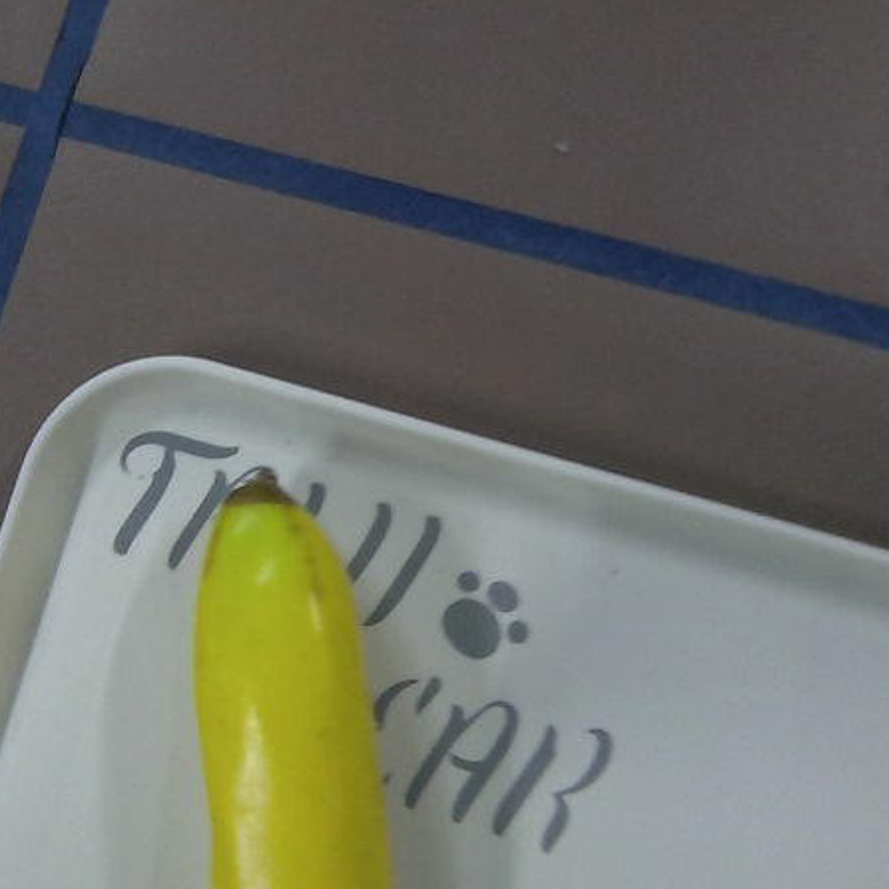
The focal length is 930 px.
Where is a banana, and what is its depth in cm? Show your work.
Location: (280, 680)
Edge pixels: (196, 690), (363, 675)
Apparent size = √((363 - 196)² + (690 - 675)²) = 168 px
Actual size ≈ 3.4 cm
Depth = focal length · actual size / apparent size = 930 · 3.4 / 168 = 18.8 cm
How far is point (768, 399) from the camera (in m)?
0.217
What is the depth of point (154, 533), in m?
0.220
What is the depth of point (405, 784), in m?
0.211
